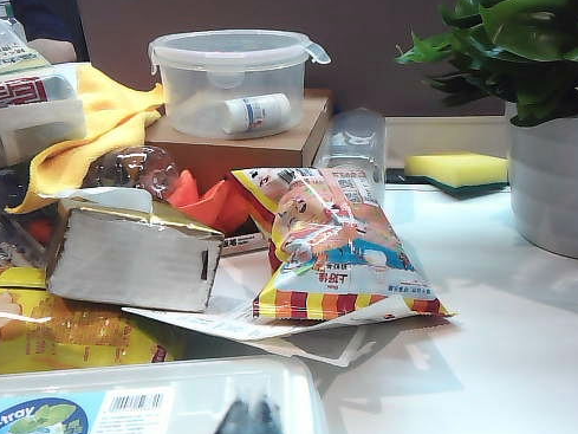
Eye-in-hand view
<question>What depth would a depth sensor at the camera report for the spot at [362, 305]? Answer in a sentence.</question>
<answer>The spot at [362, 305] has a depth from the camera of 37.1 cm.</answer>
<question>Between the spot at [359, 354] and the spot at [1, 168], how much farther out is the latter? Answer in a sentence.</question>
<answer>The depth of the spot at [1, 168] minus the depth of the spot at [359, 354] comes out to 10.8 cm.</answer>
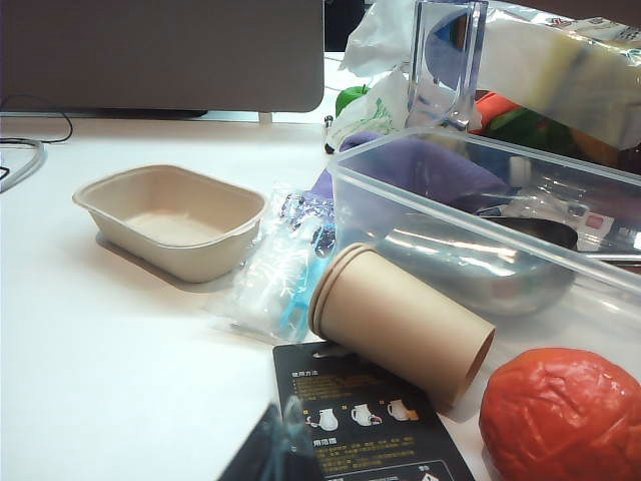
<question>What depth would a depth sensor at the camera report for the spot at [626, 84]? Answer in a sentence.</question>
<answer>The spot at [626, 84] has a depth from the camera of 35.9 cm.</answer>
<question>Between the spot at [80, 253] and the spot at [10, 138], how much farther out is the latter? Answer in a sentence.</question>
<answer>The depth of the spot at [10, 138] minus the depth of the spot at [80, 253] comes out to 26.9 cm.</answer>
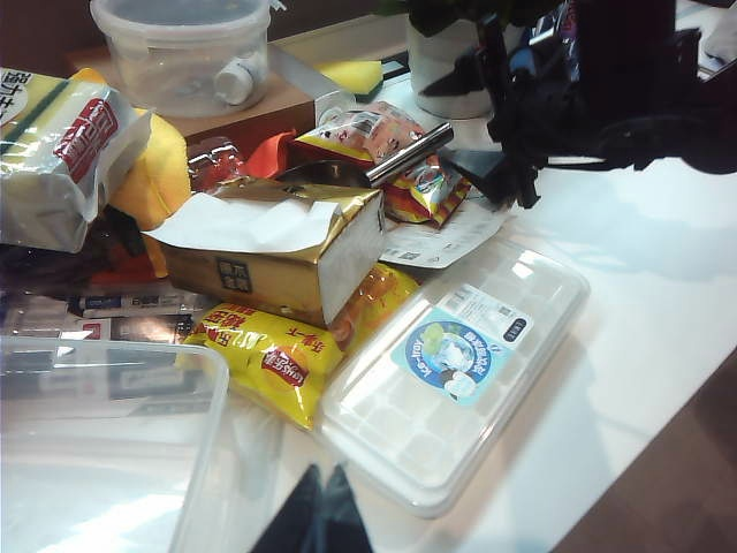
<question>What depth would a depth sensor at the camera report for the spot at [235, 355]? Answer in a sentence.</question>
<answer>The spot at [235, 355] has a depth from the camera of 34.3 cm.</answer>
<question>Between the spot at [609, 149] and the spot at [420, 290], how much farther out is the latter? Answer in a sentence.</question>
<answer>The depth of the spot at [420, 290] minus the depth of the spot at [609, 149] comes out to 7.3 cm.</answer>
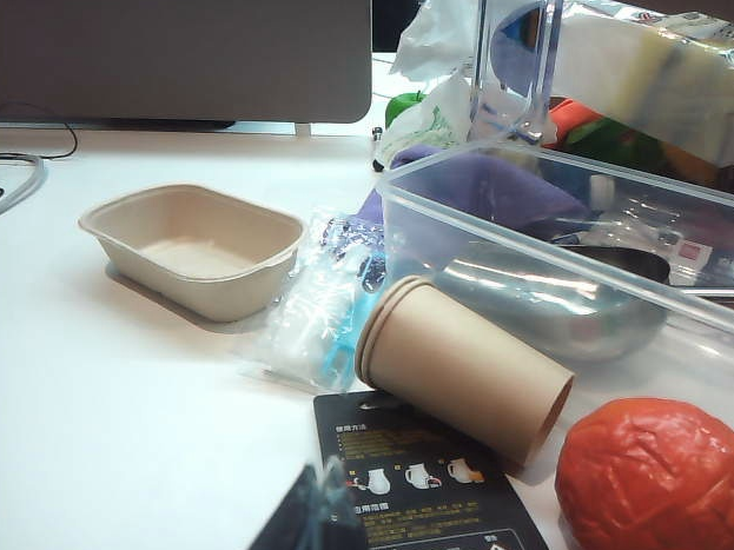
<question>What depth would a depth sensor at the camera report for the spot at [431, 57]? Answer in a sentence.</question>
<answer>The spot at [431, 57] has a depth from the camera of 46.9 cm.</answer>
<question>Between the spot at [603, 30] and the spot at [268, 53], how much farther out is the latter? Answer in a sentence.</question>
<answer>The depth of the spot at [268, 53] minus the depth of the spot at [603, 30] comes out to 31.6 cm.</answer>
